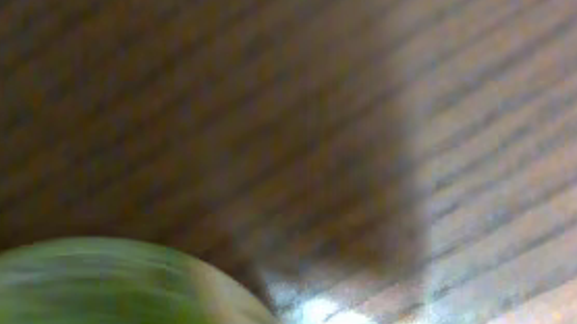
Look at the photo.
<question>camera to pixel <316, 300> distance pls
Tell me briefly.</question>
<answer>Approximately 0.110 meters.</answer>
<question>Give me the range from the camera to pixel <463, 175>. Tell me briefly.</question>
<answer>0.109 meters, roughly.</answer>
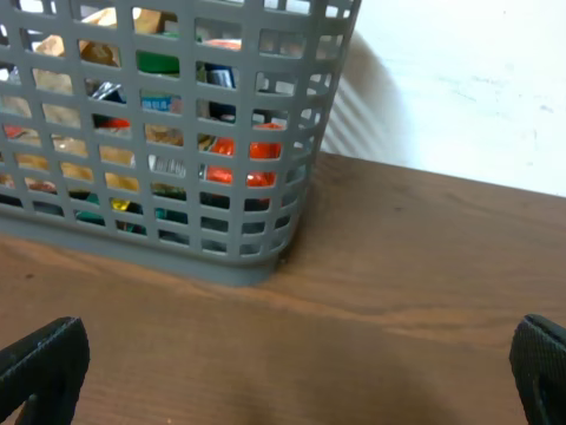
<question>camera to the container at <106, 240> distance pls
Tell me briefly.</question>
<answer>Approximately 0.340 meters.</answer>
<question>Give me the range from the camera to pixel <305, 320>. Tell me briefly.</question>
<answer>0.323 meters, roughly.</answer>
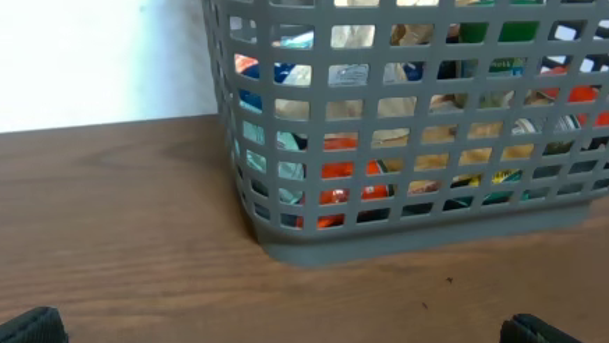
<question>camera to the white wall at <17, 20> distance pls
Tell me briefly.</question>
<answer>Approximately 0.498 meters.</answer>
<question>Give me the range from the camera to pixel <597, 73>. Tell me briefly.</question>
<answer>0.333 meters, roughly.</answer>
